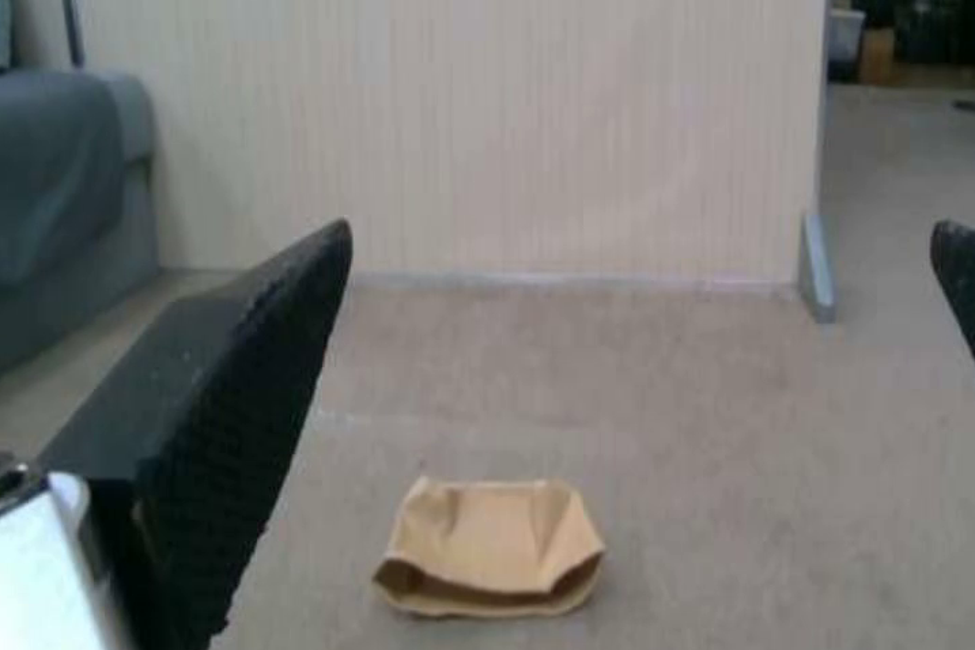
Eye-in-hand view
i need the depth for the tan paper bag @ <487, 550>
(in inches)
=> 22.3
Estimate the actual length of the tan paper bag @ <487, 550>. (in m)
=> 0.181
